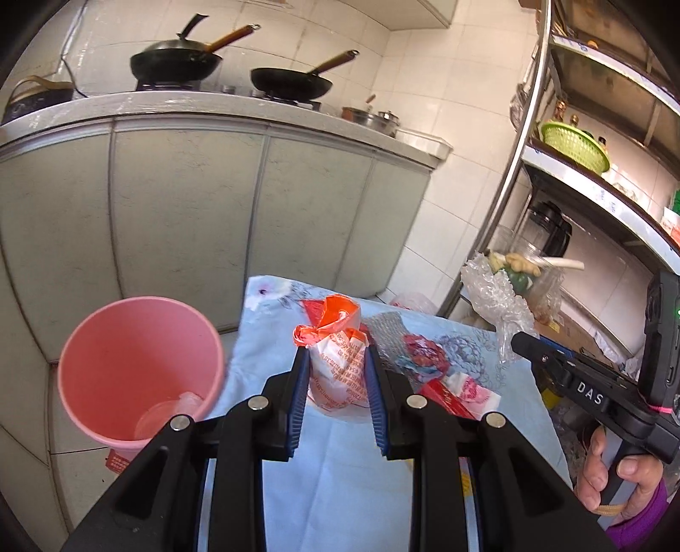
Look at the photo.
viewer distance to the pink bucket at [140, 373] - 0.33 metres
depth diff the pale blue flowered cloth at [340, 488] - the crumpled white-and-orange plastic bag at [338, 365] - 0.07 metres
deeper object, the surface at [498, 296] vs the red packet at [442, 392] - the red packet at [442, 392]
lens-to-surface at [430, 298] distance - 1.18 metres
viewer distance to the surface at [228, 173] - 0.57 metres
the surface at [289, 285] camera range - 0.41 metres
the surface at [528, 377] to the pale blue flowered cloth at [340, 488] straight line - 0.41 metres
